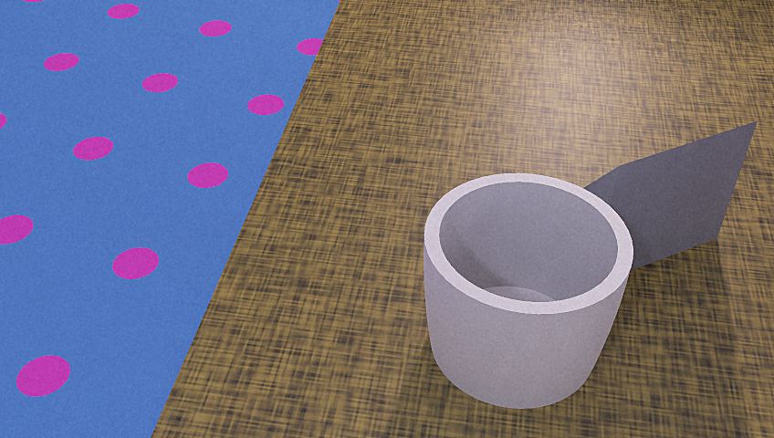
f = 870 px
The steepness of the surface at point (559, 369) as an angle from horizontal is 85°.
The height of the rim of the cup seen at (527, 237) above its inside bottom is 45 mm.
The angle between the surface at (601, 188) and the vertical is 0°.
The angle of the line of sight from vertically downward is 49°.
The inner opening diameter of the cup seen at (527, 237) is 54 mm.
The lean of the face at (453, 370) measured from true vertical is 7°.
